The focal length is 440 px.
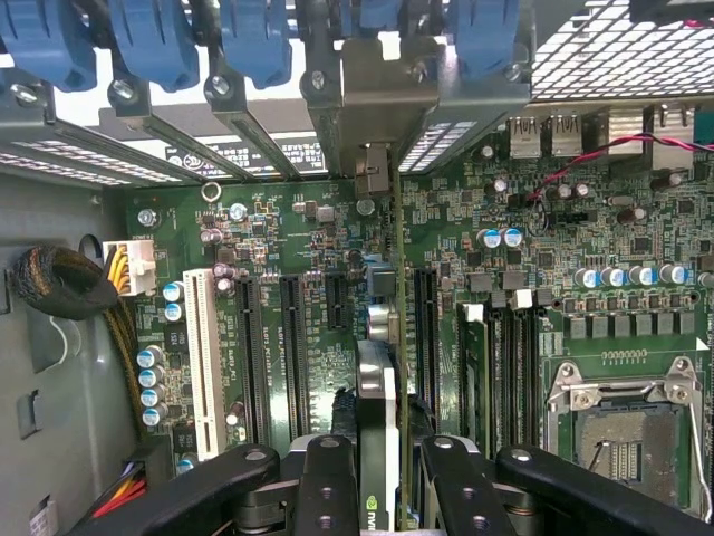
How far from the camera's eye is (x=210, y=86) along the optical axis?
0.090 metres

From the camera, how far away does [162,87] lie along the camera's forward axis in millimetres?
86

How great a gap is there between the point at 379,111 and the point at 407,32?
0.016 m

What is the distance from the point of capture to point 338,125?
107mm

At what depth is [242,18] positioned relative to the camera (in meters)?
0.076

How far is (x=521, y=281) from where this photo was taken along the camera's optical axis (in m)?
0.203

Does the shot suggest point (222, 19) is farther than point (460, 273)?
No

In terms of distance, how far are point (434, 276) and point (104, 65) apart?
0.149 m

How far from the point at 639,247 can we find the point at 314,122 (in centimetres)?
17.7

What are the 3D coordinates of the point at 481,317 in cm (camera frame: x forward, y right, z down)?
(18.7, 5.3, 1.9)

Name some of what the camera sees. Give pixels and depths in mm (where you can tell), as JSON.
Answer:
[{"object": "gpu", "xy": [379, 414]}, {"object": "motherboard", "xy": [279, 235], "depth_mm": 202}]

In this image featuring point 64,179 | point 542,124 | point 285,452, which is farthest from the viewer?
point 285,452

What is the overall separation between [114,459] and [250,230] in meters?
0.117

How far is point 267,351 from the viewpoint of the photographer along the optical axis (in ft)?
0.674

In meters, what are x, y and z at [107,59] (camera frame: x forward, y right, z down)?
(0.089, -0.051, -0.043)

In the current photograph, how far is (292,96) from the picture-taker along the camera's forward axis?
0.092m

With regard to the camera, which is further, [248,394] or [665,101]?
[248,394]

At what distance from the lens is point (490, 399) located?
0.208 meters
